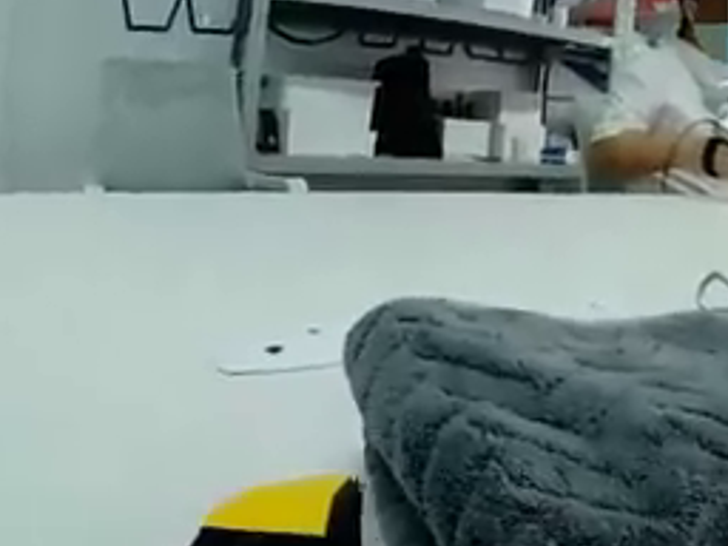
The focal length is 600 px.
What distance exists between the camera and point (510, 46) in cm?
268.8

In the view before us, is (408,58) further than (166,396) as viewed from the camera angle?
Yes

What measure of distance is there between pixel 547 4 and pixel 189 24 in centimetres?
171.1

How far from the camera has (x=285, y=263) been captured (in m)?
0.505

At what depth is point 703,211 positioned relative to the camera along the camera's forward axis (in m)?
0.894

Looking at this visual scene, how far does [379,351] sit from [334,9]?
7.640ft

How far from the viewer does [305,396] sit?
27.3 centimetres

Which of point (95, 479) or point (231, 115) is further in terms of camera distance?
point (231, 115)

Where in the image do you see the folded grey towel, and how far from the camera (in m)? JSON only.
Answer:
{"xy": [678, 504], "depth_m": 0.102}

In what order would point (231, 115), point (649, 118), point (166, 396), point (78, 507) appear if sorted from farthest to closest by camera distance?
point (231, 115), point (649, 118), point (166, 396), point (78, 507)

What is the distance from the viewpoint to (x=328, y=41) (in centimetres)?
251.6

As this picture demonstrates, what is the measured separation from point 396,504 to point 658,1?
10.537 feet

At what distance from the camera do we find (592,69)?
2.812 m

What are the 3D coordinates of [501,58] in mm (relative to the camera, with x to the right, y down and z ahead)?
(641, -1047, 2750)

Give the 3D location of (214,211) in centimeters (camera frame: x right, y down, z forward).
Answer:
(-18.4, -6.9, 71.8)

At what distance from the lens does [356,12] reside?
7.436 ft

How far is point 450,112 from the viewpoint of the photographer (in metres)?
2.683

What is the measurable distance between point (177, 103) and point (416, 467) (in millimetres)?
1788
